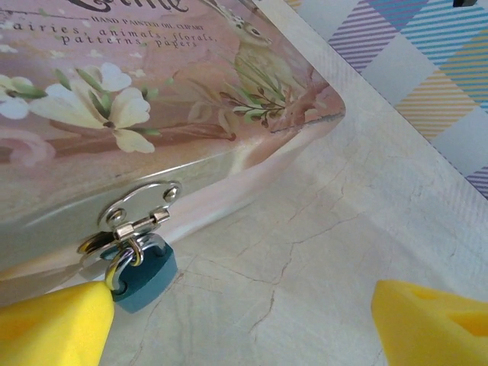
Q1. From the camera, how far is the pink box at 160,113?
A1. It's roughly 8.5 centimeters from the lens.

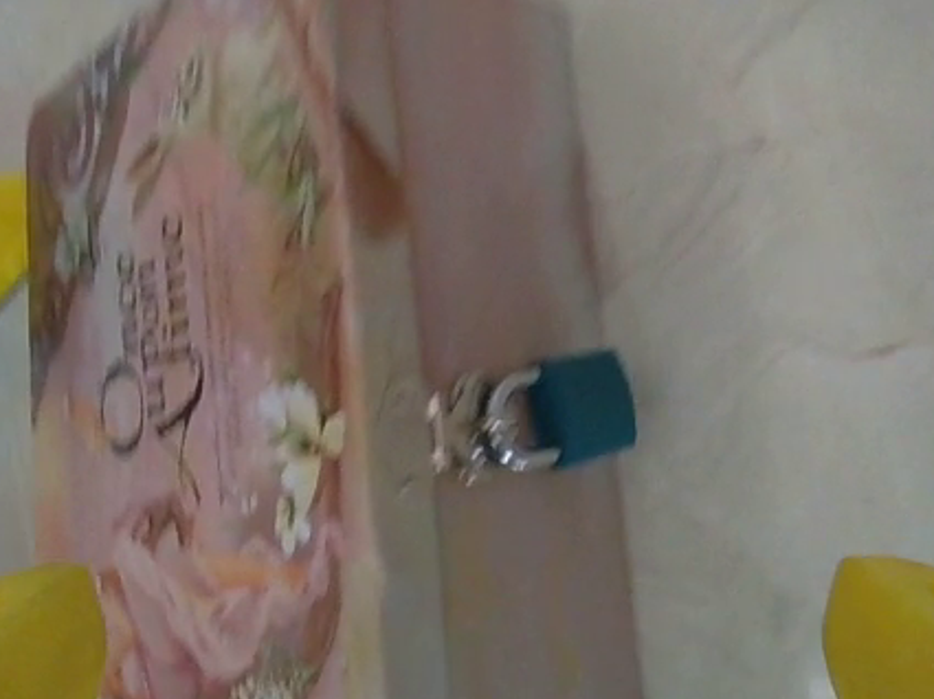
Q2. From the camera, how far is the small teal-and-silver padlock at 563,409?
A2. It's roughly 19.7 centimeters from the lens.

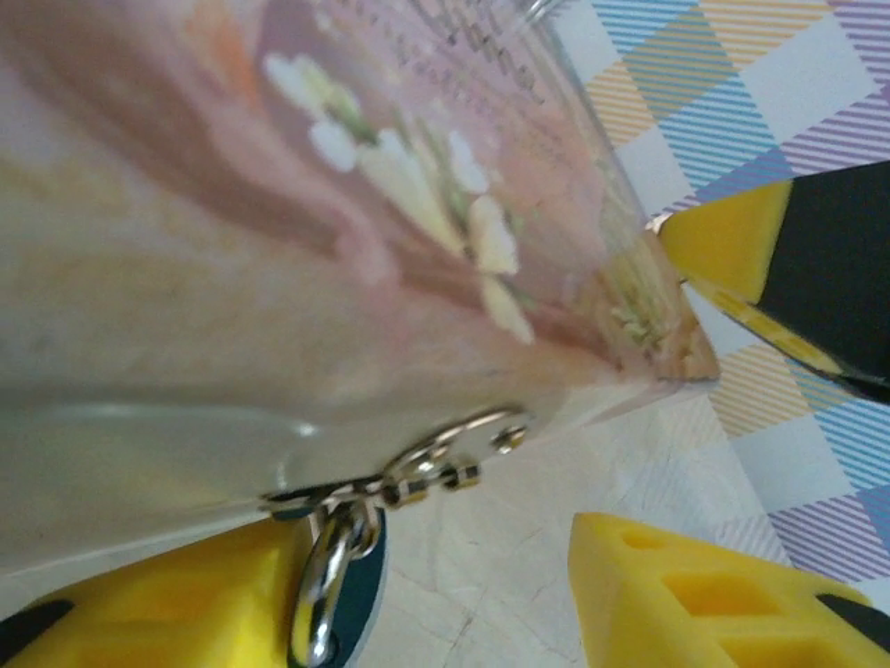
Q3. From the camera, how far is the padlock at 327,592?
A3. It's roughly 7.7 centimeters from the lens.

